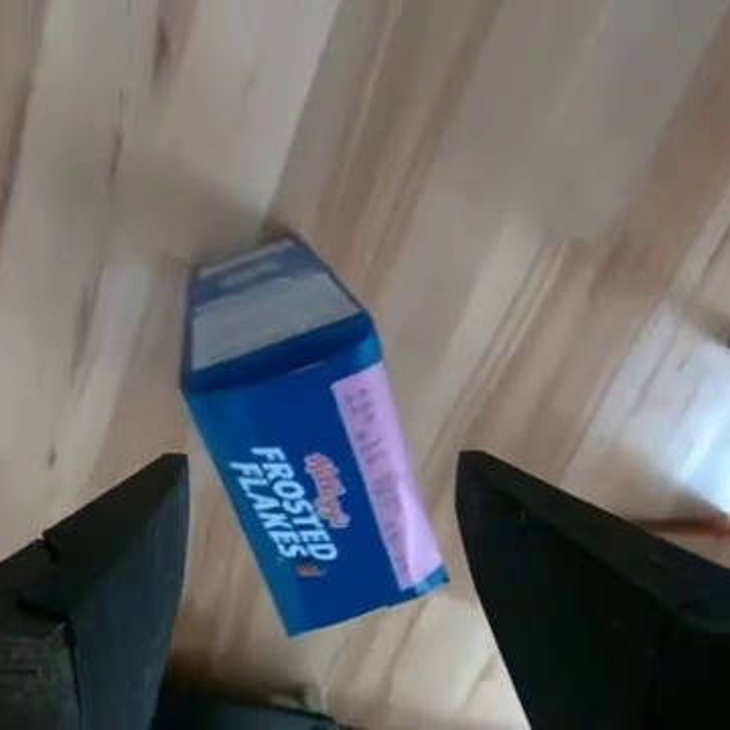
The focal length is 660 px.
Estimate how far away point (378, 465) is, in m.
0.140
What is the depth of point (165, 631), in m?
0.091
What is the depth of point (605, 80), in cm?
23.8
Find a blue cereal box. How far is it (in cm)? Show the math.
Location: (284, 372)
Edge pixels: (216, 462), (393, 403)
Size in the image = √((393 − 216)² + (462 − 403)²) = 187 px
Actual size ≈ 3.9 cm
Distance = focal length × actual size ÷ size in the image = 660 × 3.9 ÷ 187 = 13.8 cm
